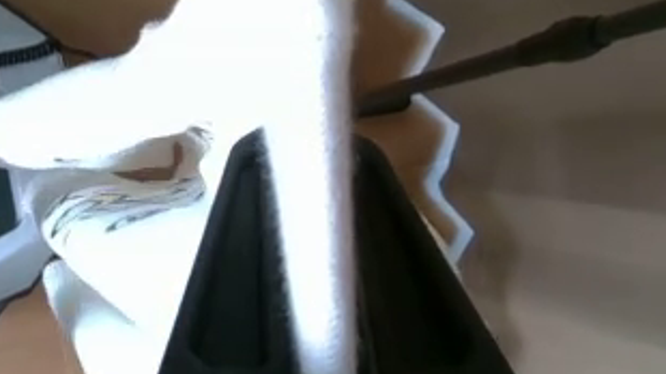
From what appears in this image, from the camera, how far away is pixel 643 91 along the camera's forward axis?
87.4 cm

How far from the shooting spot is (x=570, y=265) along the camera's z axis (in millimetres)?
1076

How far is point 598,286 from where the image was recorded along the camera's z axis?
3.354 ft

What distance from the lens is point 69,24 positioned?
112.2cm

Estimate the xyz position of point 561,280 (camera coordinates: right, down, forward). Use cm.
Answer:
(34.3, 14.2, 110.0)

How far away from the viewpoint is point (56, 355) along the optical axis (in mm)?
1171

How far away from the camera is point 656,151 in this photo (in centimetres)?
87.4

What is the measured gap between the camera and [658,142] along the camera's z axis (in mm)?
866

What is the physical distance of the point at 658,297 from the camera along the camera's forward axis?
3.012 feet

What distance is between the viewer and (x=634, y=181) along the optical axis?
0.918 m
